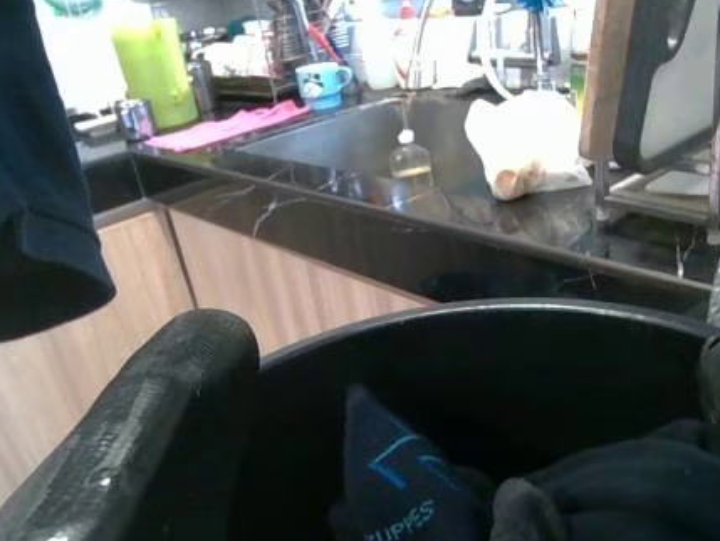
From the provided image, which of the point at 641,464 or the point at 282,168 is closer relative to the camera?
the point at 641,464

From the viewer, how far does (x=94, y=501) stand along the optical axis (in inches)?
2.47

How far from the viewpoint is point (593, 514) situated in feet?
0.748

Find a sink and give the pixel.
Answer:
[365,141]

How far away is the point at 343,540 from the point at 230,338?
8.88 inches

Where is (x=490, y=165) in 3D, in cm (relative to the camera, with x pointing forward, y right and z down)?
(76.0, 14.6, -11.7)

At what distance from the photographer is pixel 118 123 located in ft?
5.028

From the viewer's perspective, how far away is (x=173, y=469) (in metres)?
0.071

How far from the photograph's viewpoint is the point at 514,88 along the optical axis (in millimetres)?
1322

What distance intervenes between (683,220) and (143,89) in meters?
1.255

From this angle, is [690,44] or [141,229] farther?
[141,229]

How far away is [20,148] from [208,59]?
5.305 feet

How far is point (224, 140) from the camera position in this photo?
1.342m

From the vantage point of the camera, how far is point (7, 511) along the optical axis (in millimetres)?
64

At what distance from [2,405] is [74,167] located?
1108 millimetres

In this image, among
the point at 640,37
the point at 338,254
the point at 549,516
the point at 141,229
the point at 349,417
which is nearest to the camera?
the point at 549,516

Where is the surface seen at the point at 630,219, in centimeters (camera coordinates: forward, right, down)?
(65.0, 26.3, -5.0)

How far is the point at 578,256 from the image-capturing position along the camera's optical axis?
1.987 feet
